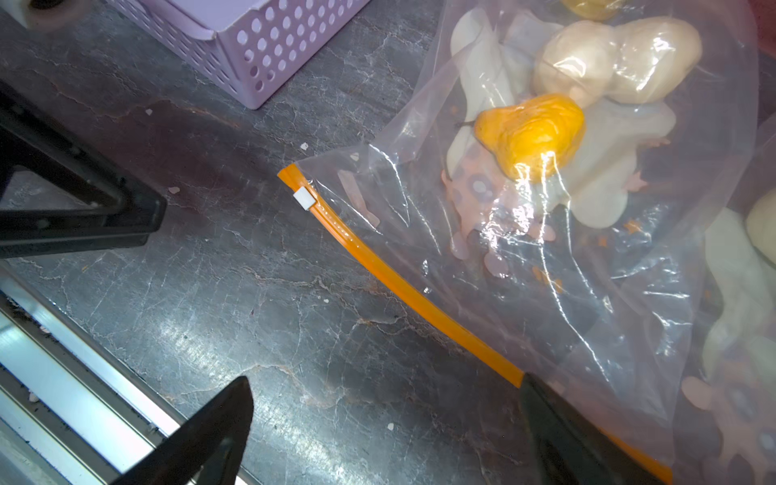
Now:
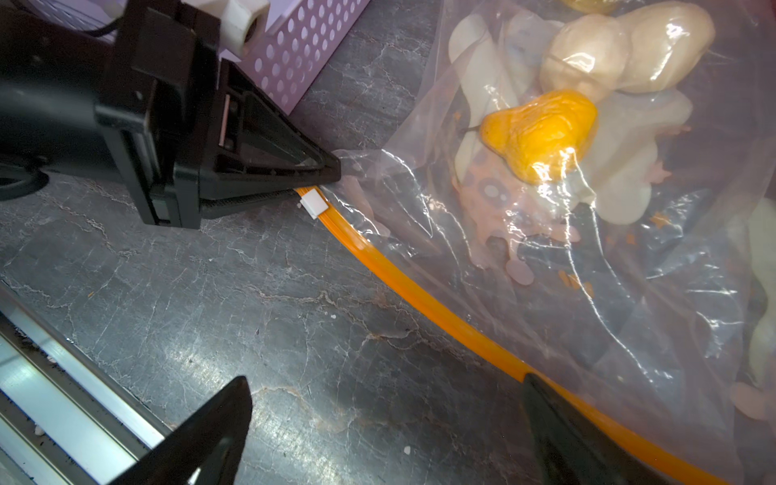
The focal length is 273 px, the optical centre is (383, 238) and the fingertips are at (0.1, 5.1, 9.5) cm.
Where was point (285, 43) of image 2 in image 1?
[275, 19]
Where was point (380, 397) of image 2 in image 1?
[367, 377]
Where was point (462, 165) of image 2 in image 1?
[454, 159]
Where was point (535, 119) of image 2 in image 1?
[525, 121]
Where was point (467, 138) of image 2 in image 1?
[461, 133]
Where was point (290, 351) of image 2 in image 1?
[284, 331]
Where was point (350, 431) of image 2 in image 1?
[338, 408]
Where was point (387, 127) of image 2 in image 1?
[386, 119]
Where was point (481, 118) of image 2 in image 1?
[477, 114]
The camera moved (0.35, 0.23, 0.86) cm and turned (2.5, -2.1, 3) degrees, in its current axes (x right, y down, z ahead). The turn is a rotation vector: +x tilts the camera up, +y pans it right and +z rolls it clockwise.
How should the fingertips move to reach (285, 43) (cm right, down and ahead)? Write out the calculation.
Same point in image 1: (275, 19)
Lens distortion: small
Without the rotation = (275, 19) rotated by (-2.5, 2.1, -3) degrees = (279, 46)
Shift in x = 279 - 285 = -6 px, too small to triangulate
Estimated depth ≈ 21.2 cm
Right of the camera ≈ -7.6 cm
Down from the camera ≈ -14.2 cm
Offset = (right, down, depth) - fingertips = (-7.6, -14.2, 21.2) - (0.1, 5.1, 9.5) = (-7.7, -19.3, 11.7) cm
If I closed now, would that point be between the fingertips? no
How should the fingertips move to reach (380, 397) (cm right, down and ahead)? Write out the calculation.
Same point in image 1: (367, 377)
Lens distortion: small
Without the rotation = (367, 377) rotated by (-2.5, 2.1, -3) degrees = (385, 393)
Shift in x = 385 - 380 = 5 px, too small to triangulate
Estimated depth ≈ 19.9 cm
Right of the camera ≈ -0.3 cm
Down from the camera ≈ 10.8 cm
Offset = (right, down, depth) - fingertips = (-0.3, 10.8, 19.9) - (0.1, 5.1, 9.5) = (-0.4, 5.7, 10.4) cm
If I closed now, would that point be between the fingertips? no
